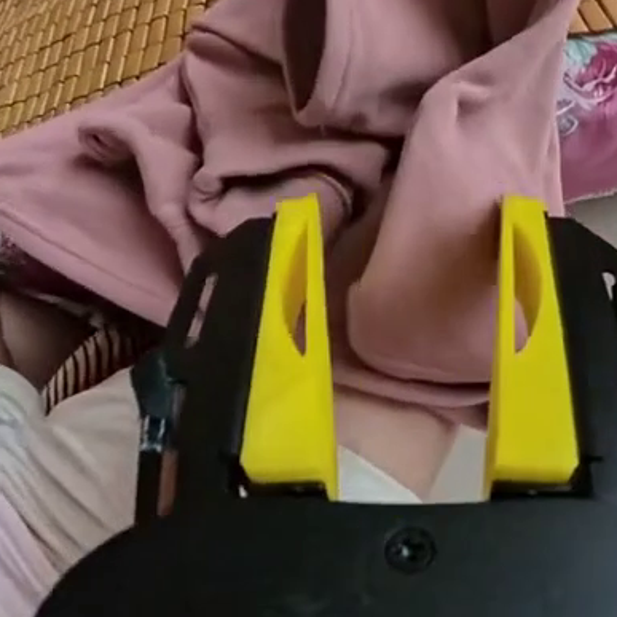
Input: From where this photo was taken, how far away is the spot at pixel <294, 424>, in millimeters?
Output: It's roughly 73 mm from the lens.
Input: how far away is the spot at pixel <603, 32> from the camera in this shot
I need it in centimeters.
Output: 26.7 cm.
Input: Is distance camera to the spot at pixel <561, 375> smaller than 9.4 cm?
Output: Yes.
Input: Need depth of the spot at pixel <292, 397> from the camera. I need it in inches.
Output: Estimated at 3.0 in.
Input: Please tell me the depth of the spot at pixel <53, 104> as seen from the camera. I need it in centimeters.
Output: That's 44.0 cm.
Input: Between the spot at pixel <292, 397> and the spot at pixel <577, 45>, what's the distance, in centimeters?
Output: I'd say 36.9 cm.
